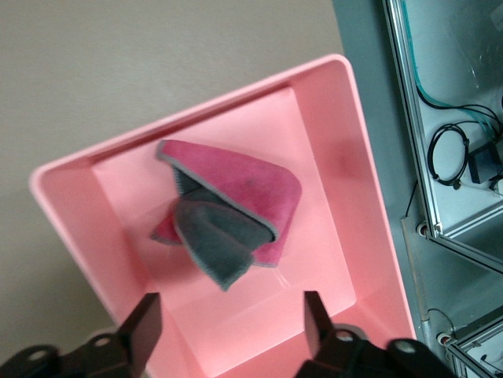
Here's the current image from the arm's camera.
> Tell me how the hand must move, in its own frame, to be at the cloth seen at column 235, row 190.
0.6 cm to the left / 4.2 cm up / 15.3 cm forward
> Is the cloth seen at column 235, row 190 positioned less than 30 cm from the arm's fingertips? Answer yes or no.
Yes
